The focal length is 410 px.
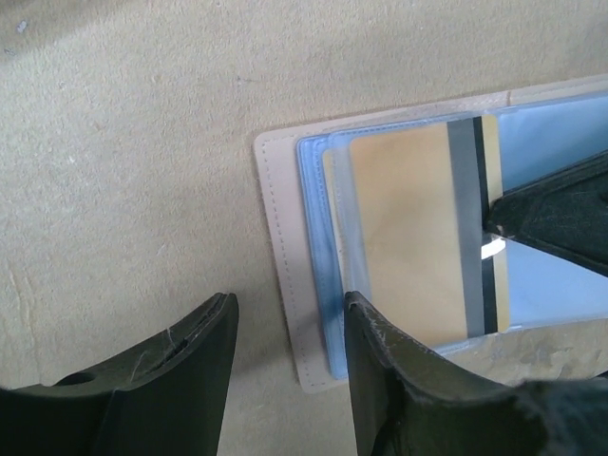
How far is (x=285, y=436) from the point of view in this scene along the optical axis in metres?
0.171

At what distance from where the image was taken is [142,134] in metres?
0.134

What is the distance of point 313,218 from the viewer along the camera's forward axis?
0.499 feet

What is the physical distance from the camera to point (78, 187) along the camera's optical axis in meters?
0.132

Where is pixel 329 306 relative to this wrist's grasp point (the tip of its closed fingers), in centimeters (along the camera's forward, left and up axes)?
(1.2, -1.5, -0.4)

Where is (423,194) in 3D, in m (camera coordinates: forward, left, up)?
(0.155, -0.045, 0.013)

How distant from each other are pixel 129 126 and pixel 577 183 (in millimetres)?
149

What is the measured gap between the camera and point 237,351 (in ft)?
0.516

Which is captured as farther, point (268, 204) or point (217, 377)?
point (268, 204)

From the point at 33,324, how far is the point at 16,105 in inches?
2.79

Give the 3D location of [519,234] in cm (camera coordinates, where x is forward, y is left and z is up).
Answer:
(14.5, -7.8, -0.2)

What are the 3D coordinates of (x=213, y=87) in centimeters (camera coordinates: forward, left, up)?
(13.6, 3.0, 4.7)

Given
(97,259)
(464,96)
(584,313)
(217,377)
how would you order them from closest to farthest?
(217,377) < (97,259) < (464,96) < (584,313)

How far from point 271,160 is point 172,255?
4.8cm

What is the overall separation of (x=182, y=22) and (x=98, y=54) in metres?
0.028

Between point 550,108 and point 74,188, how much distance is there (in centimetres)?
18.1

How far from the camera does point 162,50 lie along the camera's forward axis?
0.428 feet

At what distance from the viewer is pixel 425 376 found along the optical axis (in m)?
0.072

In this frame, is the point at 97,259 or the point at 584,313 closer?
the point at 97,259

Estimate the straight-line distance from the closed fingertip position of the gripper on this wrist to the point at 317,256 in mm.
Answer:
20

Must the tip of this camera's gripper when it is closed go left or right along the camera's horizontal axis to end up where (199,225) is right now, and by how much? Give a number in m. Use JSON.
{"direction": "left", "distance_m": 0.031}

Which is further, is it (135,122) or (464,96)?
(464,96)

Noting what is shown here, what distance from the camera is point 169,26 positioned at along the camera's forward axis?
0.129 meters

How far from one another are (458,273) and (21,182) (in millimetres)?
157

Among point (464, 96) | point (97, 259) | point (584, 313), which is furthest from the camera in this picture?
point (584, 313)

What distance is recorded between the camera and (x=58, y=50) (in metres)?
0.124

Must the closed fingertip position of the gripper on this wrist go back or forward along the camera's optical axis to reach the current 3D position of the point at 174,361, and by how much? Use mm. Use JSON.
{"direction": "back", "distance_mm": 66}
